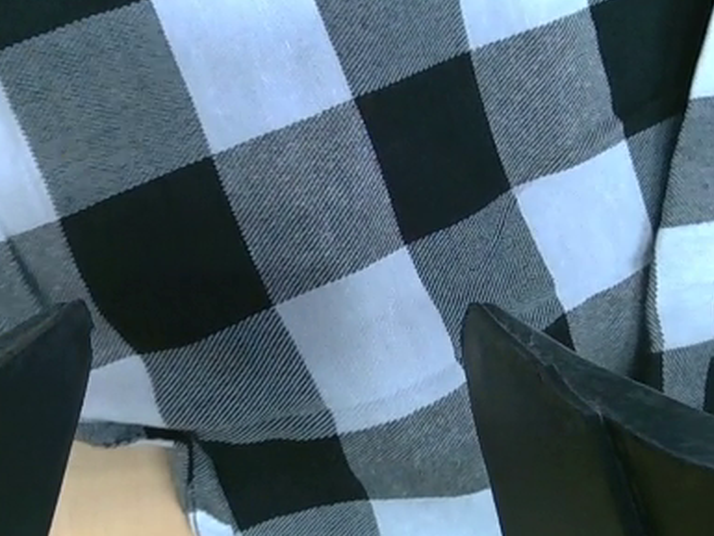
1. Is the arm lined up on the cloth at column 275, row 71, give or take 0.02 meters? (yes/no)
yes
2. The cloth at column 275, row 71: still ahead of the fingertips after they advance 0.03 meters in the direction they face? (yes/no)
yes
